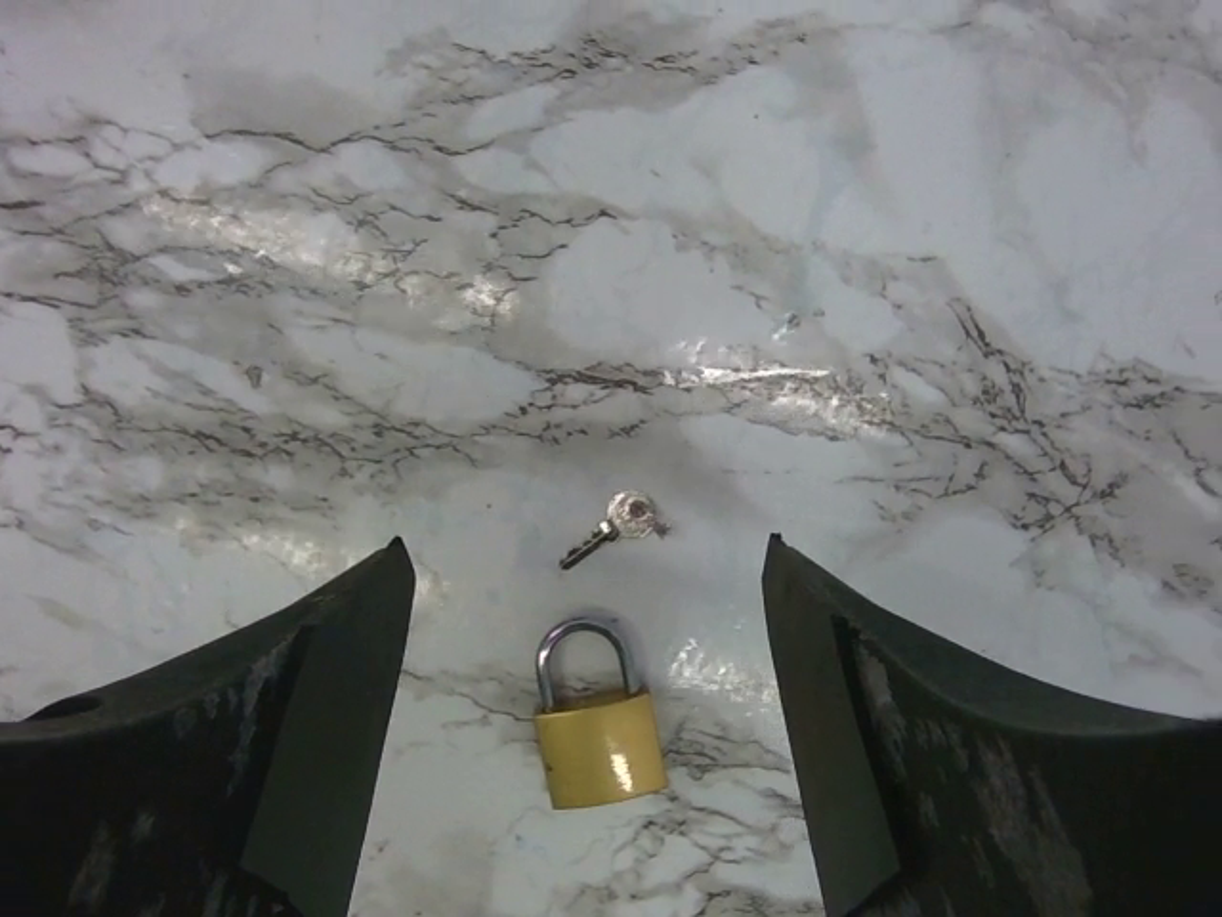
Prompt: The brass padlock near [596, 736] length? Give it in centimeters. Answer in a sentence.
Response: The length of the brass padlock near [596, 736] is about 5.6 cm.

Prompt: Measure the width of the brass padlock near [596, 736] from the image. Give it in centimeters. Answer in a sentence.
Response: The real-world width of the brass padlock near [596, 736] is close to 3.6 cm.

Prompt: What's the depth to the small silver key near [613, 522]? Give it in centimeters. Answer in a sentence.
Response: The z-distance from the camera to the small silver key near [613, 522] is 23.2 cm.

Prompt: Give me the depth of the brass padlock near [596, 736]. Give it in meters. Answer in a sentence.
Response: Looking through the camera, the brass padlock near [596, 736] is about 0.226 m away.

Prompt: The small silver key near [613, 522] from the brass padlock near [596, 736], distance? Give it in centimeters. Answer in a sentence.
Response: The actual distance between the small silver key near [613, 522] and the brass padlock near [596, 736] is close to 6.5 cm.

